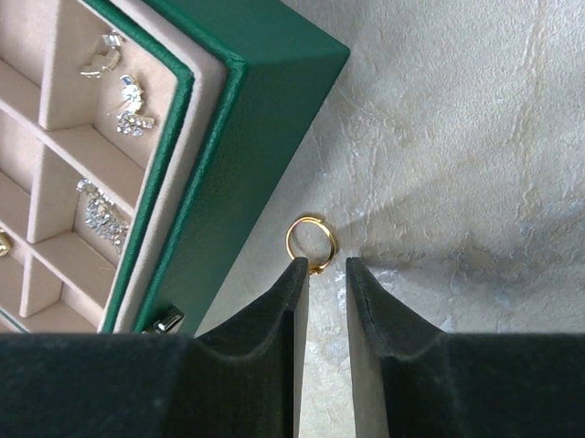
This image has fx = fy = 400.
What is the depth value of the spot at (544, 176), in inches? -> Roughly 4.3 inches from the viewpoint.
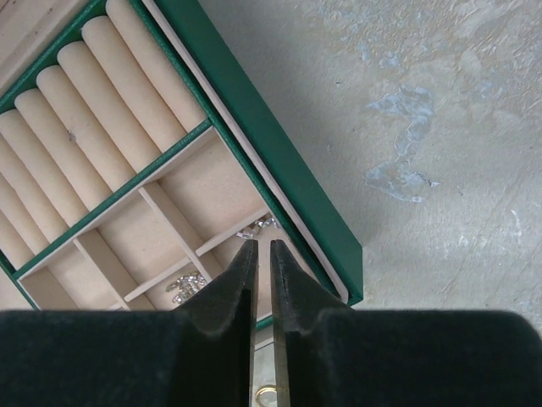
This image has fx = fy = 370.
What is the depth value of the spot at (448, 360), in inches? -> Roughly 1.2 inches from the viewpoint.
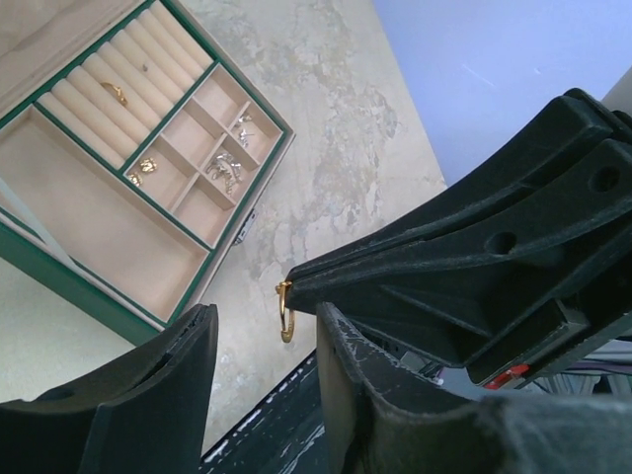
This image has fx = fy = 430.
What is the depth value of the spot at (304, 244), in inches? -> Roughly 18.4 inches from the viewpoint.
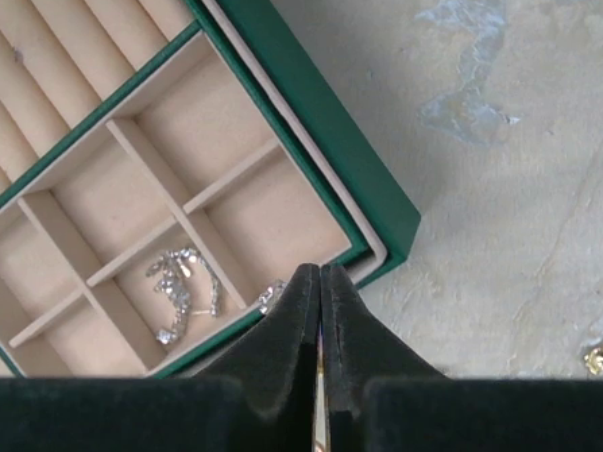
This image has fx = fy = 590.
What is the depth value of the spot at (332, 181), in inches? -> Roughly 6.9 inches from the viewpoint.
